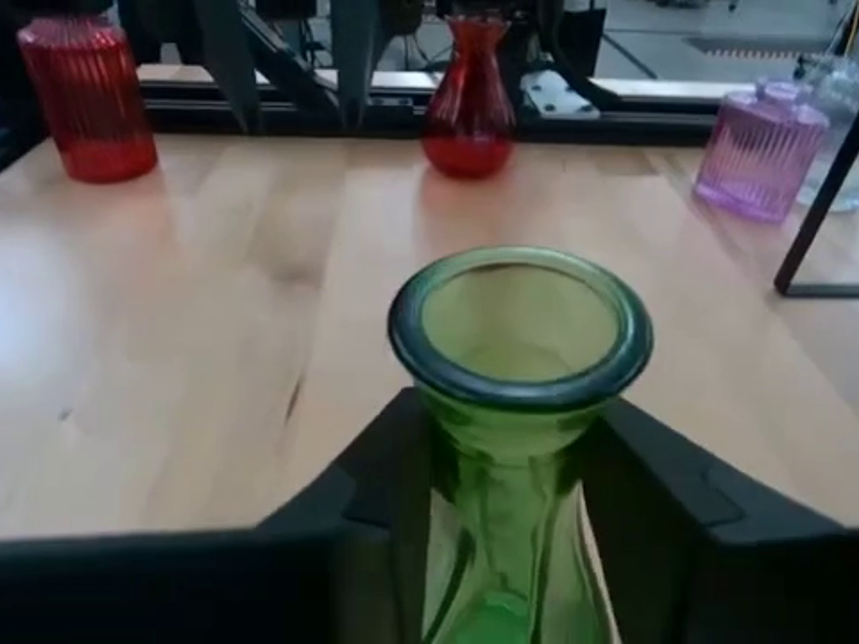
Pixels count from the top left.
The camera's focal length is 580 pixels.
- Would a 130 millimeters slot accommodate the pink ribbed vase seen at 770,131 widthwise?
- Yes.
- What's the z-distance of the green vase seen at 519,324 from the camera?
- 102 millimeters.
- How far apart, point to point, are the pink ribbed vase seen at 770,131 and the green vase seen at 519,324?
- 342 millimeters.
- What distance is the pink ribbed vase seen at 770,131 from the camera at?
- 359 millimeters.
